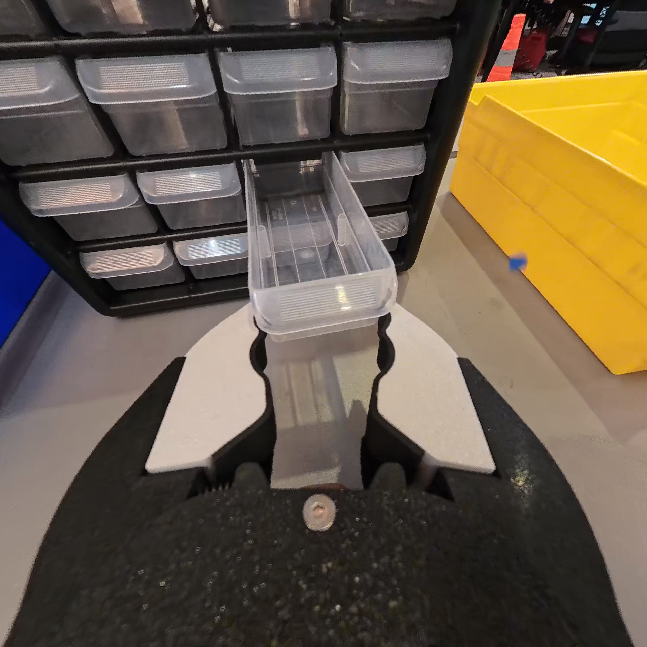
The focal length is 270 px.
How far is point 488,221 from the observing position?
0.284 metres

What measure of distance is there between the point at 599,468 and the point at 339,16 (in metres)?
0.271

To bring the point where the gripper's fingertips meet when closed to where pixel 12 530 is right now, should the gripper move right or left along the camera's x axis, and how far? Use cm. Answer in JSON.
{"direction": "left", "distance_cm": 16.0}

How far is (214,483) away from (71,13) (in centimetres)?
18.1

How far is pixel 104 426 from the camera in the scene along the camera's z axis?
17.3cm

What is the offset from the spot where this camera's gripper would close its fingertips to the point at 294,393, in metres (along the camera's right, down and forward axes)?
(-0.019, 0.058, 0.042)

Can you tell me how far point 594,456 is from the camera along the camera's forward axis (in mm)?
160

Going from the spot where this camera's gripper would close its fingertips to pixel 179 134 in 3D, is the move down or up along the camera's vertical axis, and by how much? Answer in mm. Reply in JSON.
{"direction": "up", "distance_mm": 90}

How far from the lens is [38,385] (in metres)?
0.191

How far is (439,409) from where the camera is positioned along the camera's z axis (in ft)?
0.239

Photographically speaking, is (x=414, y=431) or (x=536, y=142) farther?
(x=536, y=142)

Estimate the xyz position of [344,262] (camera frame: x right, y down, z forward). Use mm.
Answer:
(12, -34, 150)

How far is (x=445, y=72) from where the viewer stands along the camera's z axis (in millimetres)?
138

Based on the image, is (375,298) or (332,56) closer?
(375,298)

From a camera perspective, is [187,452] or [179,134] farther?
[179,134]

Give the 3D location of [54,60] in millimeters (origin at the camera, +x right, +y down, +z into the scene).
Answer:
(-114, -111, 115)

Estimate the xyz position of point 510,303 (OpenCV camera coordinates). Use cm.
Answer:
(16.0, -1.7, 23.2)

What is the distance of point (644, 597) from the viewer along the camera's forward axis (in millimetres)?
124

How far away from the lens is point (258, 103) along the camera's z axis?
0.141 m

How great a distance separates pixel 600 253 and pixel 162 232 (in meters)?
0.294

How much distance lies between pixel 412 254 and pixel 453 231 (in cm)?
10.2

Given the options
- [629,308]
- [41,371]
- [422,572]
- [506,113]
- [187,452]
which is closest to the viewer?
[422,572]

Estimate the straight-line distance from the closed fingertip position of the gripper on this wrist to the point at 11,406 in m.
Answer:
0.220

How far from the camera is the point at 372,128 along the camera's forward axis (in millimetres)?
161

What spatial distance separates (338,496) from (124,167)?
0.190 m

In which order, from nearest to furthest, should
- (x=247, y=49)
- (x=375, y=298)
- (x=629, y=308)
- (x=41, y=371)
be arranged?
1. (x=375, y=298)
2. (x=247, y=49)
3. (x=629, y=308)
4. (x=41, y=371)

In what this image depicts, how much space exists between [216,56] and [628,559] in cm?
30.9
